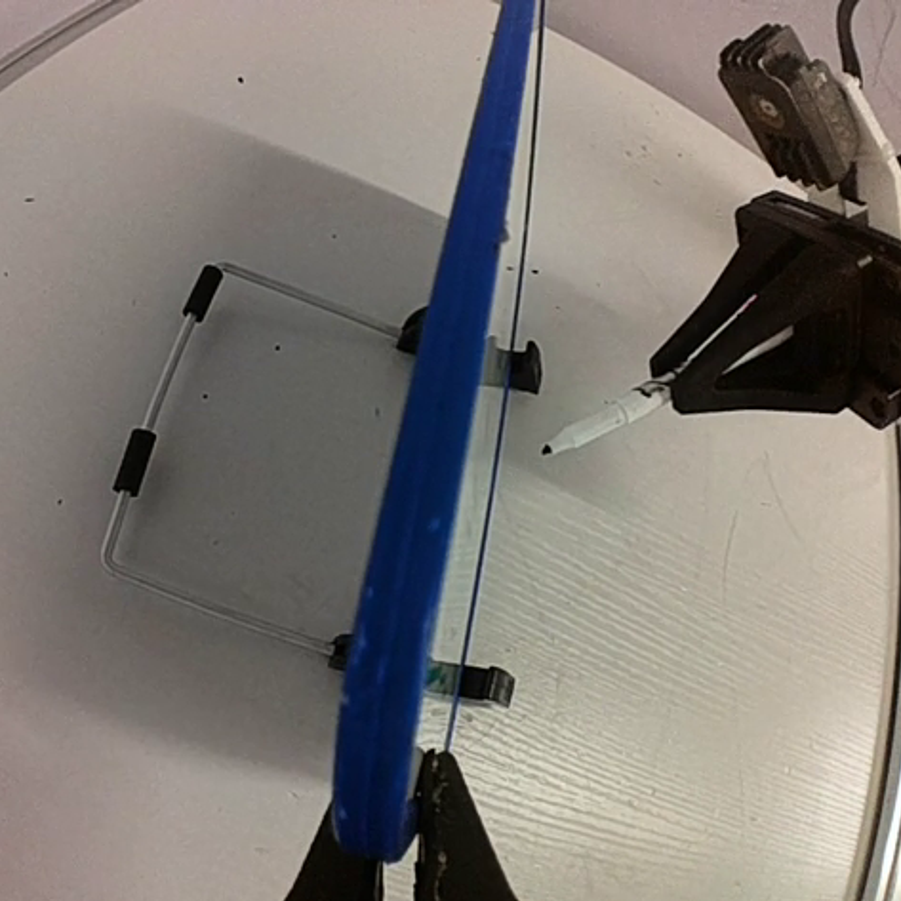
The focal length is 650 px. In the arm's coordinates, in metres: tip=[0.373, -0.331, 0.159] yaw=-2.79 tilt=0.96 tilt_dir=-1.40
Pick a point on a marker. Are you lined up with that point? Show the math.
Marker: at (648, 395)
Spot straight below the gripper: (304, 766)
Gap right in the image ≈ 0.100 m
Gap up in the image ≈ 0.120 m
Image right, in the arm's axes = (cos(yaw), sin(yaw)) = (cos(-2.79), sin(-2.79)) = (-0.939, -0.344)
Image up, in the arm's axes = (-sin(yaw), cos(yaw)) = (0.344, -0.939)
Move = gap right × image right + gap up × image up = 0.100 × (-0.939, -0.344) + 0.120 × (0.344, -0.939) = (-0.053, -0.147) m
New position = tip + move = (0.373, -0.331) + (-0.053, -0.147) = (0.320, -0.478) m
Length of the move = √((-0.053)² + (-0.147)²) = 0.156 m
Lined up (within 0.02 m)? 0.156 ≥ 0.02, so no
